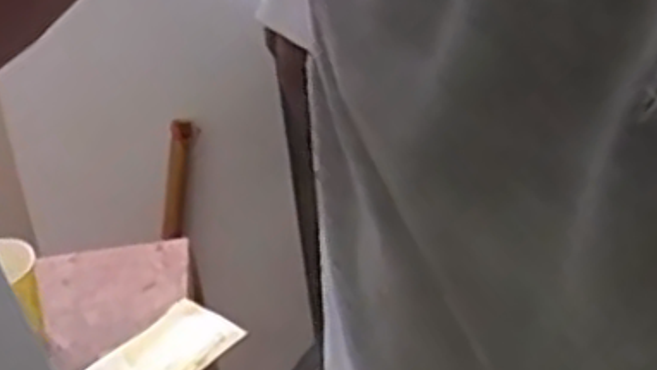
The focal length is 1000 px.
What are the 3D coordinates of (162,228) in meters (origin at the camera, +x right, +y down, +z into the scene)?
(-0.219, 0.057, 1.333)

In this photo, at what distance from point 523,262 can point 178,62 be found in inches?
41.20

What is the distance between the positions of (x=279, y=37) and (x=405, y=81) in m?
0.838

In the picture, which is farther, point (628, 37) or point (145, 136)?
point (145, 136)

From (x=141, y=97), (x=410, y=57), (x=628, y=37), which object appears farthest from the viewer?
(x=141, y=97)

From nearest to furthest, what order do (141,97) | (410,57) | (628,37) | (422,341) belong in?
(628,37), (410,57), (422,341), (141,97)

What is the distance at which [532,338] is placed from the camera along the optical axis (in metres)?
0.295

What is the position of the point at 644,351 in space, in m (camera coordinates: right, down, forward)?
(0.088, 0.047, 0.276)

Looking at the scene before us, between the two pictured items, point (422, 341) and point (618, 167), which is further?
point (422, 341)

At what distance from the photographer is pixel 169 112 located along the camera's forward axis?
4.282ft

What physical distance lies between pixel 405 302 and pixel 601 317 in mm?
91

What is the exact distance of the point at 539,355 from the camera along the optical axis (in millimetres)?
298

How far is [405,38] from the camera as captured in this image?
10.73 inches

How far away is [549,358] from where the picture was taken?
0.296 meters

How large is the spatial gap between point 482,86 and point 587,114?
0.097 feet

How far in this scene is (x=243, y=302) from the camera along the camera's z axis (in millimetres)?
1384

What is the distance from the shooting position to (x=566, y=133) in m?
0.253

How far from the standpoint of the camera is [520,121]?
260 mm

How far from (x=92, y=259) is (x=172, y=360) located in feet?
0.573

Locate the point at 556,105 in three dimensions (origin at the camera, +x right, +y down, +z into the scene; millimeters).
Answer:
(57, -20, 250)

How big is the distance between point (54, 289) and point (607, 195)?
2.442ft

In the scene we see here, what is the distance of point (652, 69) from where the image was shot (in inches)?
8.93
